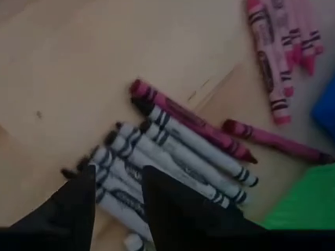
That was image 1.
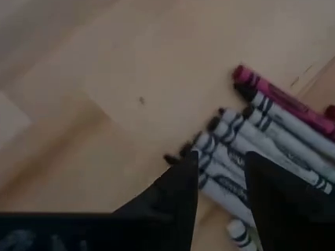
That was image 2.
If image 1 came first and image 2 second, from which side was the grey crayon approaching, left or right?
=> Left
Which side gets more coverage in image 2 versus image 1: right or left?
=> Left
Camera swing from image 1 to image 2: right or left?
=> Left
